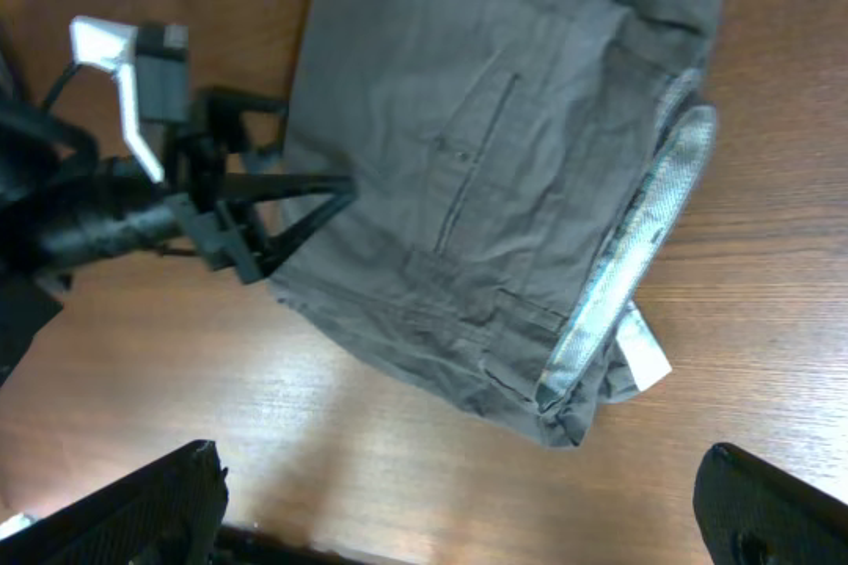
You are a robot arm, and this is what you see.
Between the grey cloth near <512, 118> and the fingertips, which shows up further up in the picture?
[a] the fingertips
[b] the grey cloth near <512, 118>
[b]

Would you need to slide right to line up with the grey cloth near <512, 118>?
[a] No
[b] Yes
[b]

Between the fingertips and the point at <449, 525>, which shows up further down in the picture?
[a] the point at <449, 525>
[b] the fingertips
[a]

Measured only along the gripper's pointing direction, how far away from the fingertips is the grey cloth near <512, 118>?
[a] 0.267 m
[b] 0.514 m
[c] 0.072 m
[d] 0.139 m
[a]

